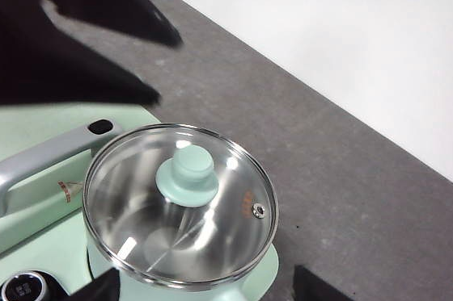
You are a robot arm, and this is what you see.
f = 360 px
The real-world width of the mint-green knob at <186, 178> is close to 4.4 centimeters.
